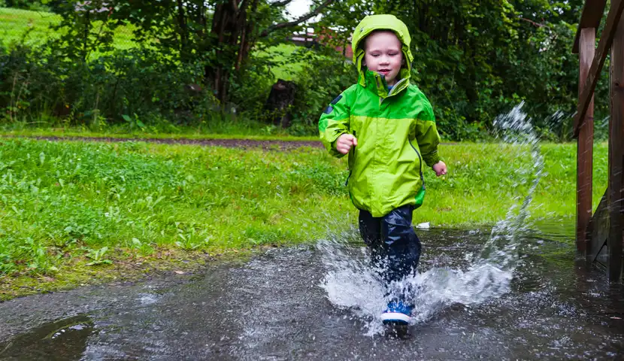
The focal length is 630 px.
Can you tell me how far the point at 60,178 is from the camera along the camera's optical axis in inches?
249

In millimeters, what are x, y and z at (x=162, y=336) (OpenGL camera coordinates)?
(-734, -767, -3076)

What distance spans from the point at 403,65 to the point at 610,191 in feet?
5.30

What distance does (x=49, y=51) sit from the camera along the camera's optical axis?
13273mm

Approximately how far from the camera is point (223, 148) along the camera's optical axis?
9484mm

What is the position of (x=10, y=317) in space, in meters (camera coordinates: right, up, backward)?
(-1.60, -0.73, -3.33)

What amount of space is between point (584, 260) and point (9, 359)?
4.00 m

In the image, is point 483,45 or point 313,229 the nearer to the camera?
point 313,229

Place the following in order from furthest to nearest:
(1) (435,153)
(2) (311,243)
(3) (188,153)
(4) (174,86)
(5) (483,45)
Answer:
(5) (483,45) > (4) (174,86) > (3) (188,153) > (2) (311,243) > (1) (435,153)

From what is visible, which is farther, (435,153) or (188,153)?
(188,153)

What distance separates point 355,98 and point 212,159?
16.1ft

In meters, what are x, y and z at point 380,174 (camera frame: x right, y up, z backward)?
(0.38, 0.03, -3.47)

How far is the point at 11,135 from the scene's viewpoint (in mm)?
10477

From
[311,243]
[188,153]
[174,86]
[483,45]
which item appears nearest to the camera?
[311,243]

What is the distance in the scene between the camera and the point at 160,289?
3.95 metres

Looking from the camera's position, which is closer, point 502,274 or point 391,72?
point 391,72

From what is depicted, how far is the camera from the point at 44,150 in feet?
24.0

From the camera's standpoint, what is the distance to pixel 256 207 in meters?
6.60

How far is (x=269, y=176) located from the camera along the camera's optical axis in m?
7.75

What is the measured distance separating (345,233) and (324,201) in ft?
3.91

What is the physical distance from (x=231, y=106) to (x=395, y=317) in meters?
12.0

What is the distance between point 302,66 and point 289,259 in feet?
38.8

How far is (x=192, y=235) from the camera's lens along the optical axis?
207 inches
